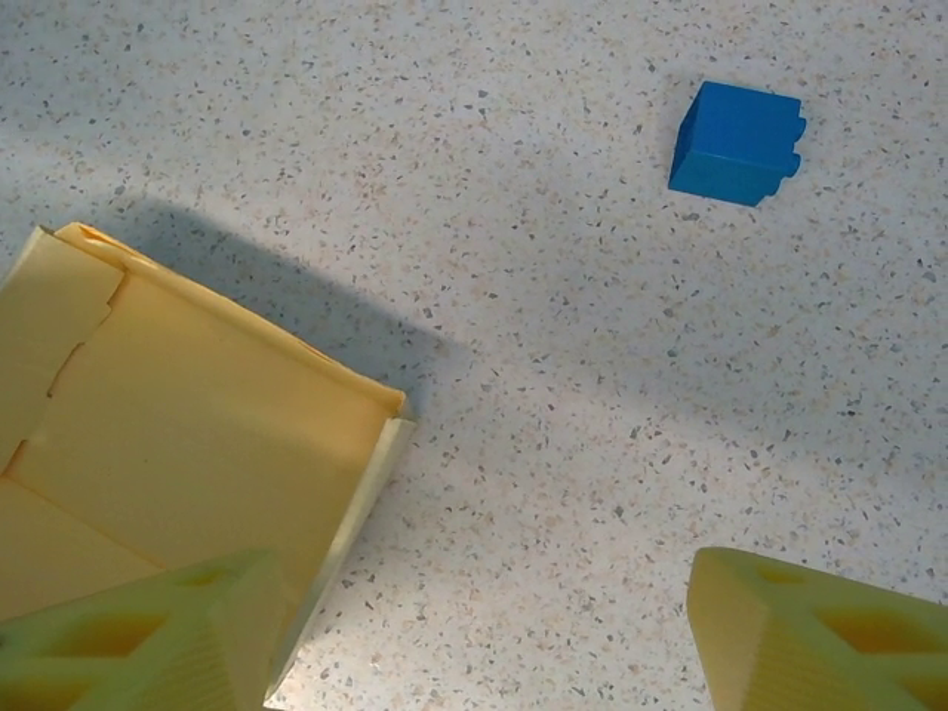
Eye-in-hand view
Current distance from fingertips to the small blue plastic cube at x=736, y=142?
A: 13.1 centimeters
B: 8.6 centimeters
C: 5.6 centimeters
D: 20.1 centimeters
D: 20.1 centimeters
